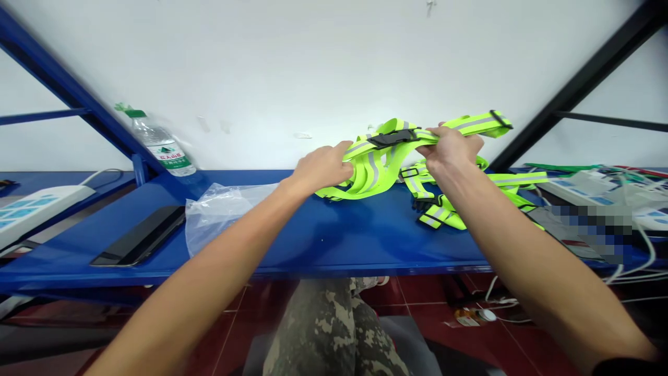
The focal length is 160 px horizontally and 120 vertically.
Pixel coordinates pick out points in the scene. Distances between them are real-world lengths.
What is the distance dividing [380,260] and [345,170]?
34.1cm

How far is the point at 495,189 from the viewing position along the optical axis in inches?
8.01

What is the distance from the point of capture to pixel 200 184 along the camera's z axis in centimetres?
54.9

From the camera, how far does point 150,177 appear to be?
52.9cm

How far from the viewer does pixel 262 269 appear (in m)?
0.395

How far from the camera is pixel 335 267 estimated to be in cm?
40.2

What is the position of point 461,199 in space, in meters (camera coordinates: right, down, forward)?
(0.172, 0.019, 0.222)

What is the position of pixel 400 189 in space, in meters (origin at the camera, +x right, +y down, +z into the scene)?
(0.217, 0.003, 0.530)

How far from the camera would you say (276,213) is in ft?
0.626

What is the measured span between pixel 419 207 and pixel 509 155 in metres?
0.440

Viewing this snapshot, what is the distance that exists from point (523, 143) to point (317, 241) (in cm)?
72.2

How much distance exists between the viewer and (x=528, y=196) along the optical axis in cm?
48.1

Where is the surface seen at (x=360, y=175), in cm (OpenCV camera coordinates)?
(5.2, -3.5, 31.7)

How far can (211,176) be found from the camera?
1.808ft

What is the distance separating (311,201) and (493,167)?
66.2cm

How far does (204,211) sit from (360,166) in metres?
0.349

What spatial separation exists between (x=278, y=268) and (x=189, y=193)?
1.492ft

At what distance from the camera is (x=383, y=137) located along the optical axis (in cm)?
28.4
